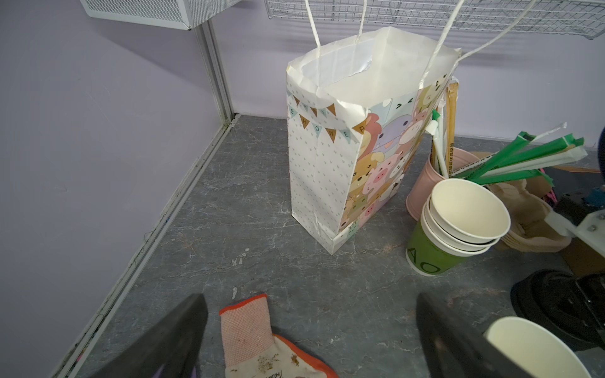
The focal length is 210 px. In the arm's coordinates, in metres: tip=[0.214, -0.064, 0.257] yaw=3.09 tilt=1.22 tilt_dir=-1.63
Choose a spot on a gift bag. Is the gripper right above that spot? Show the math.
Gift bag: pixel (366, 85)
Where the gripper would land: (299, 363)
Gap right in the image ≈ 0.108 m
Gap up in the image ≈ 0.345 m
Image right, in the arm's axes = (cos(yaw), sin(yaw)) = (cos(3.09), sin(3.09)) = (-0.999, 0.052)
Image up, in the arm's axes = (-sin(yaw), cos(yaw)) = (-0.052, -0.999)
Move = gap right × image right + gap up × image up = 0.108 × (-0.999, 0.052) + 0.345 × (-0.052, -0.999) = (-0.126, -0.339) m
New position = tip + move = (0.214, -0.064) + (-0.126, -0.339) = (0.088, -0.403) m
Length of the move = √((-0.126)² + (-0.339)²) = 0.362 m
Lined up (within 0.02 m)? 0.362 ≥ 0.02, so no
